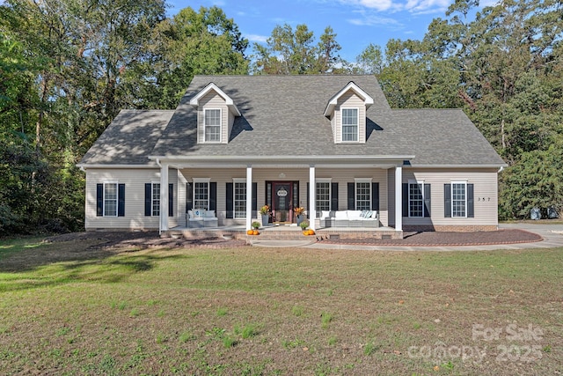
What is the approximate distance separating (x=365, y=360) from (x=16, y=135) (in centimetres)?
1861

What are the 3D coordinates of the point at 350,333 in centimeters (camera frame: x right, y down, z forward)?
(95, 200, 542)

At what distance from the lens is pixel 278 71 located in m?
41.3

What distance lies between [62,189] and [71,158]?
3006mm

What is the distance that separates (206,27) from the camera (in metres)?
46.3

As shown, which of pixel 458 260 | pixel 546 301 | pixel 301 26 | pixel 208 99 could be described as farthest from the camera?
pixel 301 26

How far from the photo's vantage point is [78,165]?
734 inches

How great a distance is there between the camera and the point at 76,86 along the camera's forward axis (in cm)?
2562

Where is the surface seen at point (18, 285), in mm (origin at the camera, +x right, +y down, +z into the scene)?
(-5389, 2004, 8078)

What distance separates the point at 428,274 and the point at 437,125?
14.3 meters

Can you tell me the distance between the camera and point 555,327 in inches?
225

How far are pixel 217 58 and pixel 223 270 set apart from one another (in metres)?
27.2

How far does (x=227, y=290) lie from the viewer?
7.73 m

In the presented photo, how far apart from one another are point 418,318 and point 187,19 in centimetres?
4705

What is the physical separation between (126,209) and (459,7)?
125 ft

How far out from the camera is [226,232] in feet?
53.5

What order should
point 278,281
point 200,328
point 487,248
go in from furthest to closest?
point 487,248, point 278,281, point 200,328

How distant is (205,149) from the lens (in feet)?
54.8

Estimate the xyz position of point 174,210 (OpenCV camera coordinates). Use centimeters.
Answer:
(-512, 110, 1886)

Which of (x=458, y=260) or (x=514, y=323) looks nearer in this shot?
(x=514, y=323)

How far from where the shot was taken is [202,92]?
55.6ft

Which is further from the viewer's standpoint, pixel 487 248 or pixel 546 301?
pixel 487 248
